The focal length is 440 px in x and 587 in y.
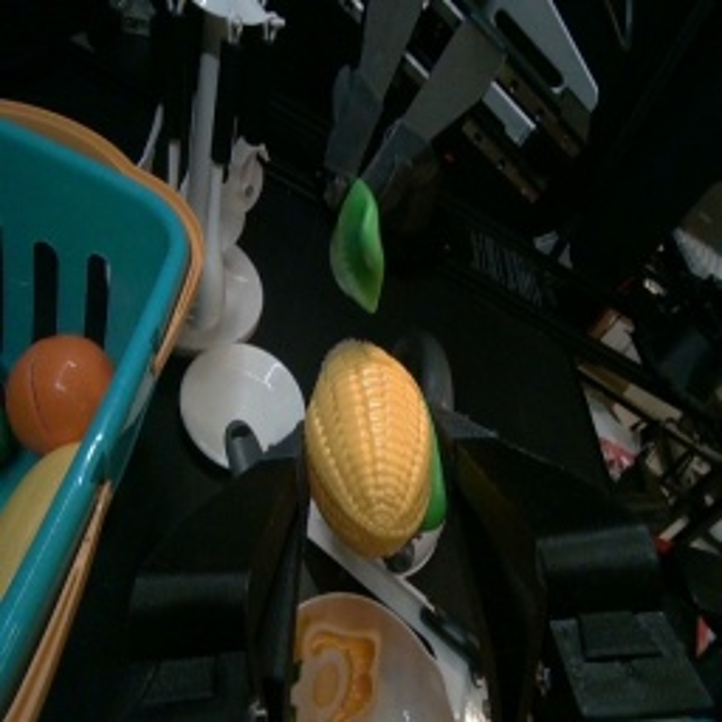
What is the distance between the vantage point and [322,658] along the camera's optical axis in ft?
0.726

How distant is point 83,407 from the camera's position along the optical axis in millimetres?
257

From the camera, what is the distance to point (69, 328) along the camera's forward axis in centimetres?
28.8

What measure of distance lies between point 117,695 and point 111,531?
0.239ft

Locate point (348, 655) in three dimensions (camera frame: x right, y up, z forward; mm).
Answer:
(-7, -115, 232)

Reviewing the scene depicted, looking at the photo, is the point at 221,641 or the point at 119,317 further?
the point at 119,317

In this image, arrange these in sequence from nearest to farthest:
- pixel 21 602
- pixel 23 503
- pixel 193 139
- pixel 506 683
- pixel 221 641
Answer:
pixel 221 641, pixel 506 683, pixel 21 602, pixel 23 503, pixel 193 139

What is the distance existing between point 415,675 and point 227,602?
21.4 cm

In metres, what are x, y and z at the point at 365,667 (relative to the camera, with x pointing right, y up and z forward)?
(0.002, -0.123, 0.238)

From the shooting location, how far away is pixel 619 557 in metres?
0.073

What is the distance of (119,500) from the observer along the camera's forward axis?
0.286m

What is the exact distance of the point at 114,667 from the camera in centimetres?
23.8

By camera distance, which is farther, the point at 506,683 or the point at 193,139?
the point at 193,139

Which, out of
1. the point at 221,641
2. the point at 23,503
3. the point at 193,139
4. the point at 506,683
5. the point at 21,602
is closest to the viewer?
the point at 221,641

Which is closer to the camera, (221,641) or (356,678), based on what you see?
(221,641)

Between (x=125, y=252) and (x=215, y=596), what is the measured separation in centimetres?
24.2

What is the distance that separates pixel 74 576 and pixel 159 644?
0.098 meters

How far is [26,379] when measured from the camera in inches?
9.73

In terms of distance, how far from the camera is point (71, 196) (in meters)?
0.255

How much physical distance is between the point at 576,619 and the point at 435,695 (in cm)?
20.4

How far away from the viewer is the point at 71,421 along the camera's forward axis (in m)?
0.253

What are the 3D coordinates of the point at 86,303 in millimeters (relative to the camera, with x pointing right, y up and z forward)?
(-178, 30, 282)

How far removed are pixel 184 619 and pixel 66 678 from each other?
0.735ft
